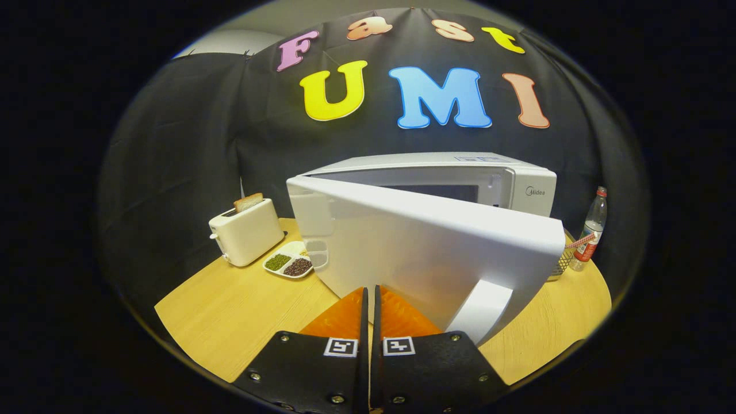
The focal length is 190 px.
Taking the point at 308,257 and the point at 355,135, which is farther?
the point at 355,135

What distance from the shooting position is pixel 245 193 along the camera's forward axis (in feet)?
2.680

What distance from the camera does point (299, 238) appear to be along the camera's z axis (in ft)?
1.864

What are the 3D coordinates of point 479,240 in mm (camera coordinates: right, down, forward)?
(54, 15, 84)

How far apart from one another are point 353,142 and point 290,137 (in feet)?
0.933

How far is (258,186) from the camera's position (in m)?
0.783

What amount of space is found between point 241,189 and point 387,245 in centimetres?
98.5

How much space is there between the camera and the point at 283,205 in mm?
790

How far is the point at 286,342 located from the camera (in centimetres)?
6.0

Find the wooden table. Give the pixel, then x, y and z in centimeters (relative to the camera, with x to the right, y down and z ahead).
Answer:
[230, 310], at (-31.0, 24.0, 26.4)

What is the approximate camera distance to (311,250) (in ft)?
0.979

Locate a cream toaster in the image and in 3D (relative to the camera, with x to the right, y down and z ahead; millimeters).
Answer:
(246,230), at (-341, 49, 423)

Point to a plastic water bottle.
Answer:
(591, 230)

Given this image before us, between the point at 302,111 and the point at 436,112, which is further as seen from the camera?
the point at 302,111

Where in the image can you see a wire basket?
(563, 261)

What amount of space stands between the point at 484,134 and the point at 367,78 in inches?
19.06

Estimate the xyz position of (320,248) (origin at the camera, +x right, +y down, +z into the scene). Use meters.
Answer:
(-0.074, 0.055, 0.256)

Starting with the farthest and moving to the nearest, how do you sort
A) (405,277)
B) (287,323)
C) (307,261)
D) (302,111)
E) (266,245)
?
(302,111) → (266,245) → (307,261) → (287,323) → (405,277)

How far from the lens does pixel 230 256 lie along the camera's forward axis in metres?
0.396

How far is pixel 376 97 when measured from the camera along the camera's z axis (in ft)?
1.805

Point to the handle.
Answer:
(483, 307)

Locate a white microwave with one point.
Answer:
(460, 172)

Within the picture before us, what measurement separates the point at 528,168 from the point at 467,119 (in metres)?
0.475
